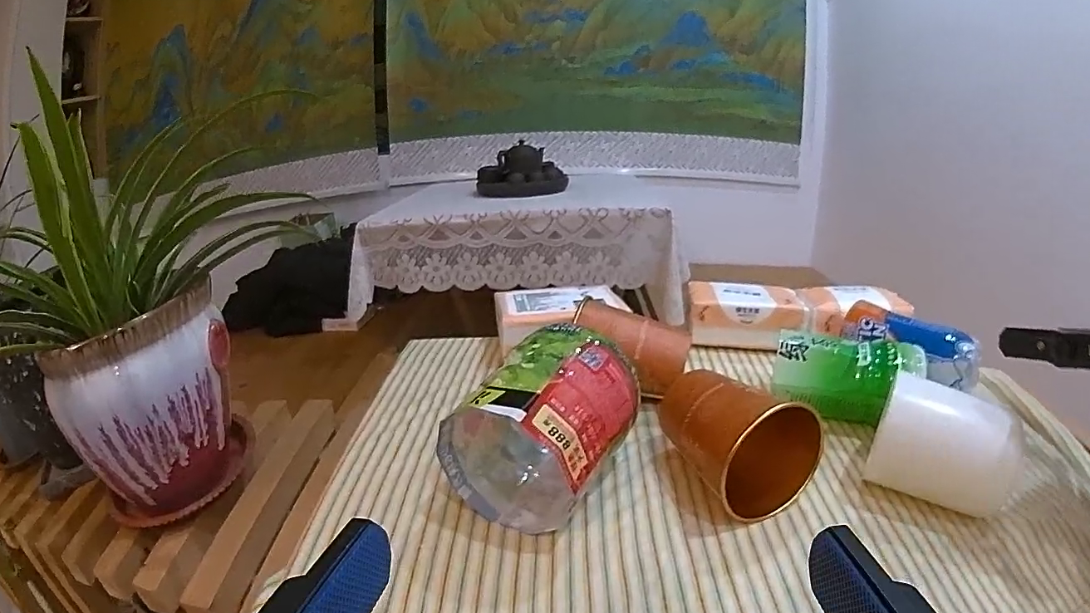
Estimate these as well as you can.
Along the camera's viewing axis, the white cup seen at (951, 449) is 243 millimetres out.
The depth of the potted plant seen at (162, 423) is 230 millimetres.
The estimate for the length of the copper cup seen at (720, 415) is 99 millimetres.
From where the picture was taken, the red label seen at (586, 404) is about 259 millimetres away.
